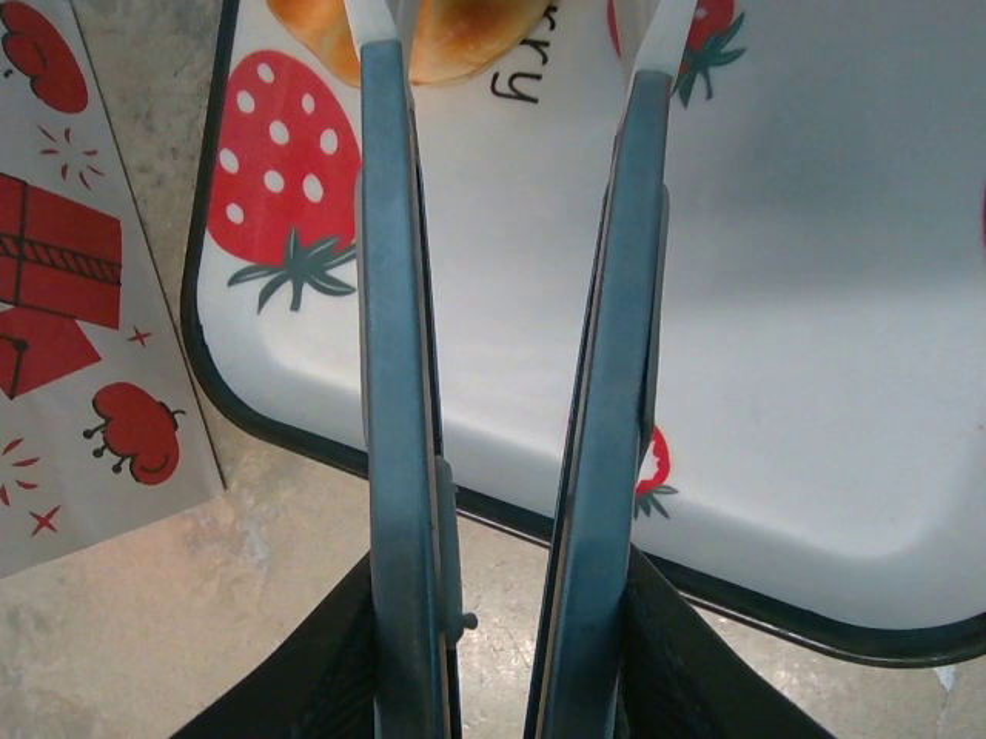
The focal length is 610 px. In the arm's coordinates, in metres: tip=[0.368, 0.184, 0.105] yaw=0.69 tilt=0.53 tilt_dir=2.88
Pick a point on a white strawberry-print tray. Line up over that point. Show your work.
White strawberry-print tray: pixel (812, 478)
Going straight down, the gripper lands at: (603, 454)
Gap right in the image ≈ 0.057 m
Gap up in the image ≈ -0.003 m
Image right, in the arm's axes = (cos(yaw), sin(yaw)) = (cos(0.69), sin(0.69)) = (0.771, 0.637)
Image up, in the arm's axes = (-sin(yaw), cos(yaw)) = (-0.637, 0.771)
Move = gap right × image right + gap up × image up = 0.057 × (0.771, 0.637) + (-0.003) × (-0.637, 0.771) = (0.046, 0.034) m
Goal = tip + move = (0.368, 0.184) + (0.046, 0.034) = (0.414, 0.218) m
Length of the move = √(0.046² + 0.034²) = 0.057 m
Lined up before the move (within 0.02 m)? 0.057 ≥ 0.02, so no
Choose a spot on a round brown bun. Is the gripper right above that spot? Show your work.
Round brown bun: pixel (464, 34)
Going straight down, the gripper lands at: (603, 454)
Gap right in the image ≈ -0.033 m
Gap up in the image ≈ 0.120 m
Image right, in the arm's axes = (cos(yaw), sin(yaw)) = (cos(0.69), sin(0.69)) = (0.771, 0.637)
Image up, in the arm's axes = (-sin(yaw), cos(yaw)) = (-0.637, 0.771)
Move = gap right × image right + gap up × image up = -0.033 × (0.771, 0.637) + 0.120 × (-0.637, 0.771) = (-0.102, 0.071) m
Goal = tip + move = (0.368, 0.184) + (-0.102, 0.071) = (0.266, 0.255) m
Length of the move = √((-0.102)² + 0.071²) = 0.124 m
Lined up (within 0.02 m)? 0.124 ≥ 0.02, so no
